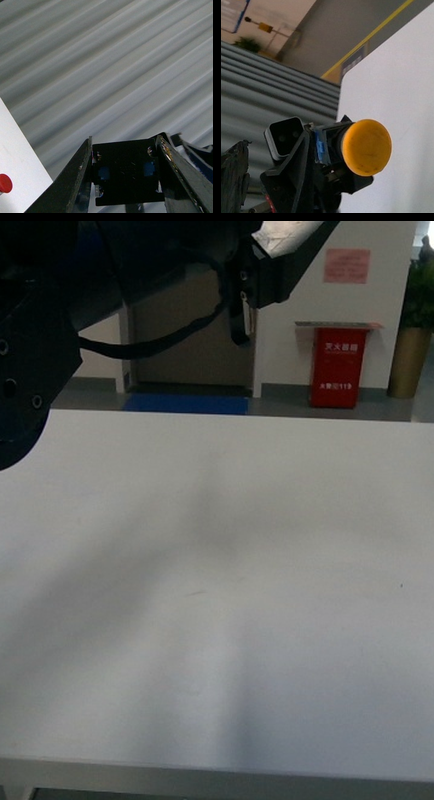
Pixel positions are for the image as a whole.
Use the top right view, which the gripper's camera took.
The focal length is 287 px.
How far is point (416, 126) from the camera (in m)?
0.579
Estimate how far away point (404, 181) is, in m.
0.559
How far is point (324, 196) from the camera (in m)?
0.246
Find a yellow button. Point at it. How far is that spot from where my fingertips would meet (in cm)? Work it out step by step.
Where the fingertips would meet: pixel (361, 151), depth ≈ 10.0 cm
Yellow button: pixel (367, 146), depth ≈ 16.7 cm
Forward = object depth - fingertip depth = 16.7 - 10.0 = 6.7 cm
Right of the fingertips ≈ 0.9 cm
Down from the fingertips ≈ 1.2 cm
Straight-line distance = √(forward² + right² + down²) = √(6.7² + 0.9² + 1.2²) = 6.9 cm
